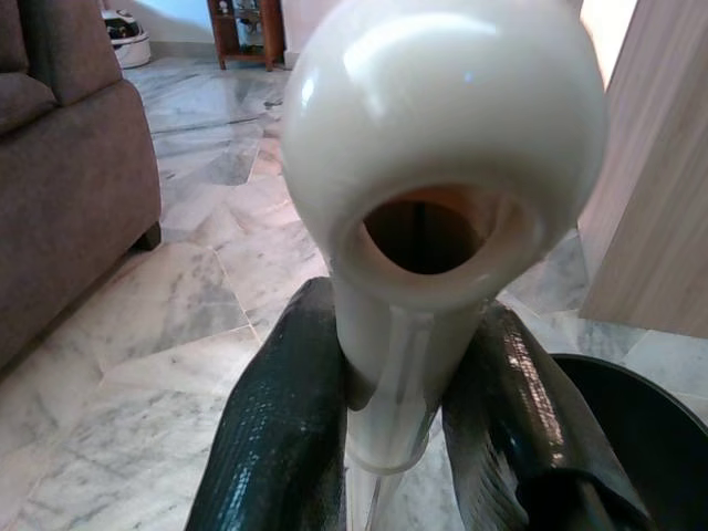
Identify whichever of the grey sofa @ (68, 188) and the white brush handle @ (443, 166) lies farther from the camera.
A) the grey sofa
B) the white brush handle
A
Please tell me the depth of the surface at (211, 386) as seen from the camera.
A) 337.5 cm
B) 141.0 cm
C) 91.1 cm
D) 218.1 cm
C
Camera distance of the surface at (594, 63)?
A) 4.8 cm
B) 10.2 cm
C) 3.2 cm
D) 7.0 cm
D
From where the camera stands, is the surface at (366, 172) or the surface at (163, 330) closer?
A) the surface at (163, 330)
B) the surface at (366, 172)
B
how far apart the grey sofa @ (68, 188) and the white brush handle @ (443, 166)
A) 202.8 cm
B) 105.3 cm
B
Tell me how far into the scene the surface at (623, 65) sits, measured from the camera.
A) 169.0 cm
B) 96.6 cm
B
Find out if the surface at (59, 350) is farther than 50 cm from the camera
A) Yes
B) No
A
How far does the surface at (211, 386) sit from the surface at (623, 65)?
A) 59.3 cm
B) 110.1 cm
B
